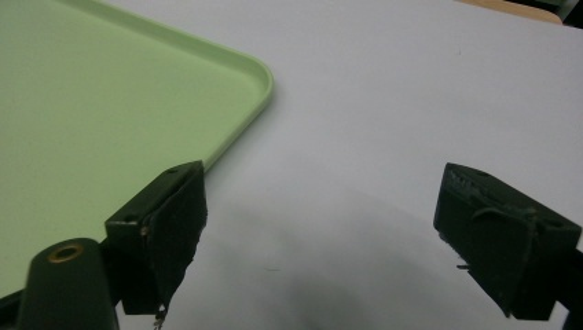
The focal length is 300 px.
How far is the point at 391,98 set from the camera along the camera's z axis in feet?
0.704

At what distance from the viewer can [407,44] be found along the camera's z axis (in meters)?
0.262

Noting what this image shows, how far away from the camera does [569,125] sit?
8.18 inches

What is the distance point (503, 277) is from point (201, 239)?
0.384 ft

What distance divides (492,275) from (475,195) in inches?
0.77

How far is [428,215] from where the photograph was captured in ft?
0.515

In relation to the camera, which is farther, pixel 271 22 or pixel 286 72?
pixel 271 22

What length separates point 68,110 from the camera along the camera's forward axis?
18.6cm

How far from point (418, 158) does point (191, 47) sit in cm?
18.1

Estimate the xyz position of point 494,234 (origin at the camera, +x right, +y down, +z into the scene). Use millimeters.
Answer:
(48, 17, 71)

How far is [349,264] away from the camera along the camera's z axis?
13.8 centimetres

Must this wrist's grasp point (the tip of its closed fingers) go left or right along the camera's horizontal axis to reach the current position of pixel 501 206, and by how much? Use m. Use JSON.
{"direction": "right", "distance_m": 0.040}

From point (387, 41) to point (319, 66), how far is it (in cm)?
7.6

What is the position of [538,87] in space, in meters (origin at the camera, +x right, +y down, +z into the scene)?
(0.195, -0.061, 0.234)

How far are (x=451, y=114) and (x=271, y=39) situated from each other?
0.155m

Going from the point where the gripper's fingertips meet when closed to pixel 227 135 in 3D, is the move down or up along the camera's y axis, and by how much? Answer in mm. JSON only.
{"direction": "up", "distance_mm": 23}

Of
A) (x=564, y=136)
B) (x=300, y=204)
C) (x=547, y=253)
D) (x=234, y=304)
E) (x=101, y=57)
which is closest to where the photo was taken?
(x=547, y=253)

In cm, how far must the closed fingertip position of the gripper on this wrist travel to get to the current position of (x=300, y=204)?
4.7

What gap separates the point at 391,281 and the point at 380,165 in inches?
2.63

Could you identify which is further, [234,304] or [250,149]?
[250,149]

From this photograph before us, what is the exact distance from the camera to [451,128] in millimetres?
199

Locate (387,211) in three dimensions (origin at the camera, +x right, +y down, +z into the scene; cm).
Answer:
(5.0, 2.4, 15.7)

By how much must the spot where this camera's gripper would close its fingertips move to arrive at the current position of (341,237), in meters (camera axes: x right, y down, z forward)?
(0.016, 0.029, 0.034)

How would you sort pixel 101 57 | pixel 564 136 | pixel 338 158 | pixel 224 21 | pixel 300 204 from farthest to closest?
pixel 224 21 → pixel 101 57 → pixel 564 136 → pixel 338 158 → pixel 300 204

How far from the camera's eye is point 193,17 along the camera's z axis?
10.66 inches

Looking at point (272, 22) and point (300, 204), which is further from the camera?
point (272, 22)

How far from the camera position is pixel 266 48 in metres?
0.245
